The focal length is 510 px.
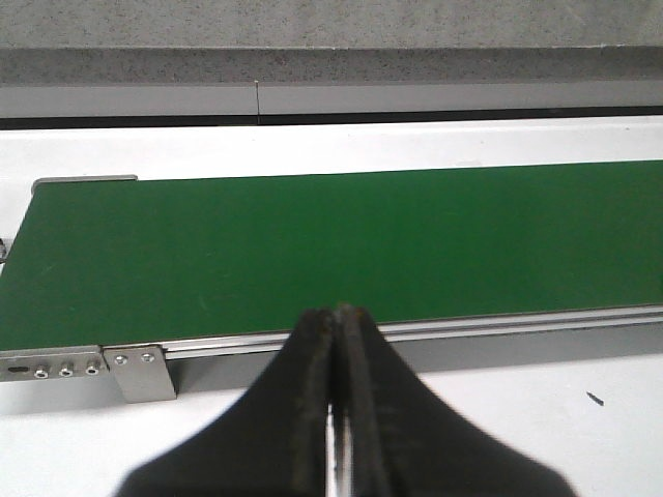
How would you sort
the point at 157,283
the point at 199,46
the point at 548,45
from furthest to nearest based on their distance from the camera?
1. the point at 548,45
2. the point at 199,46
3. the point at 157,283

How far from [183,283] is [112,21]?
13.27 inches

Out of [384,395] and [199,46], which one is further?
[199,46]

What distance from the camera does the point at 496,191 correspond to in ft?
1.389

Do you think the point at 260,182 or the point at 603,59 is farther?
the point at 603,59

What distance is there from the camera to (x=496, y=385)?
0.378 meters

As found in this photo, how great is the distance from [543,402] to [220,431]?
359 millimetres

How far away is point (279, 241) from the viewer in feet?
1.225

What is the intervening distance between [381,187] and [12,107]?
16.12 inches

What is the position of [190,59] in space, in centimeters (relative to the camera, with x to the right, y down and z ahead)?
(-14.3, -16.7, 51.3)

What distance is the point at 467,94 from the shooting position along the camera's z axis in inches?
23.30

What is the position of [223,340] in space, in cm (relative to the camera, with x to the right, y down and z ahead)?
(-6.8, 7.2, 31.8)

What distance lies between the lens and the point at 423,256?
14.56 inches

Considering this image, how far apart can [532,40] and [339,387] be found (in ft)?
1.815

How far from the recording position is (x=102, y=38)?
1.653 ft

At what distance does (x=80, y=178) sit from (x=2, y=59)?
19.1cm

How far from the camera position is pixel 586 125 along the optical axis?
0.619 metres

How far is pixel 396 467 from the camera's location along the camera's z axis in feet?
0.200

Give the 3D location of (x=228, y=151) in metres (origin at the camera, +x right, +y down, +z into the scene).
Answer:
(-0.112, -0.080, 0.547)

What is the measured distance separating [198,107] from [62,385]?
12.74 inches

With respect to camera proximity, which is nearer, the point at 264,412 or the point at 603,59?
the point at 264,412

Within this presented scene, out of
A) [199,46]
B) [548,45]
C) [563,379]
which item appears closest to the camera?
[563,379]

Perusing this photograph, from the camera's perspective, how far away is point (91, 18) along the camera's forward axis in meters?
0.532
